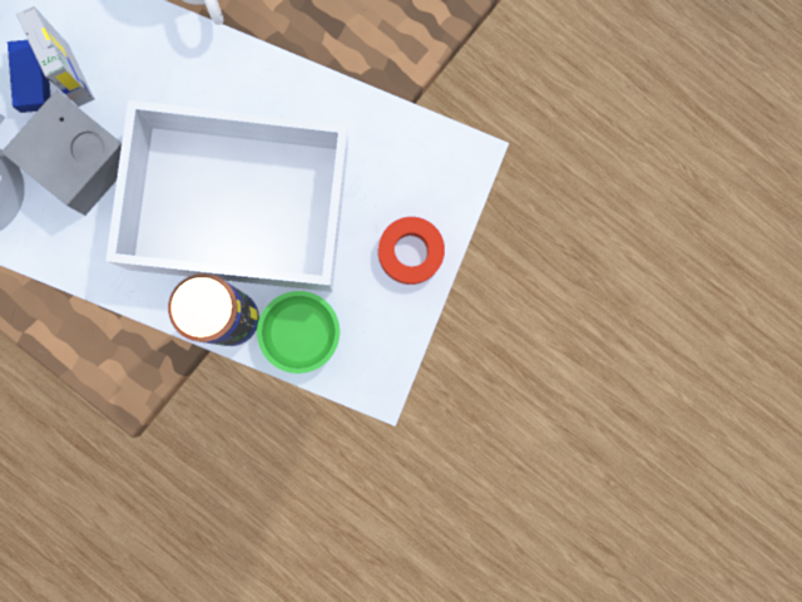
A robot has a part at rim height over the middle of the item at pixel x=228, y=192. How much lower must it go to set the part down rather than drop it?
5.4 cm
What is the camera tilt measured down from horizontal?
84°
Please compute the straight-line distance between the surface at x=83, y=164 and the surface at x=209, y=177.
11.1 cm
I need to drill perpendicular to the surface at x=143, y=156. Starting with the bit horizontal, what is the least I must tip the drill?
2°
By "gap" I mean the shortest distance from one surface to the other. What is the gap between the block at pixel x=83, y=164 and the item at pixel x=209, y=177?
0.6 cm
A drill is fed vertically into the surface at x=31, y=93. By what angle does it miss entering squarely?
0°
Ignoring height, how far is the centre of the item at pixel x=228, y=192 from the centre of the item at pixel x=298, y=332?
13.4 cm
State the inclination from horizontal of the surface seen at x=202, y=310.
0°
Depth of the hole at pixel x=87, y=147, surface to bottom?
0.4 cm
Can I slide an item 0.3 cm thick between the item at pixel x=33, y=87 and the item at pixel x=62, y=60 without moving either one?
Yes
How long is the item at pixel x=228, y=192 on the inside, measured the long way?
17.9 cm
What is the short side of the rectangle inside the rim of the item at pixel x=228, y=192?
12.9 cm
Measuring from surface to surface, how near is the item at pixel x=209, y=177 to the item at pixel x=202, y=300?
0.9 cm
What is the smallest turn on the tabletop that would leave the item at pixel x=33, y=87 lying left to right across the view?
83°
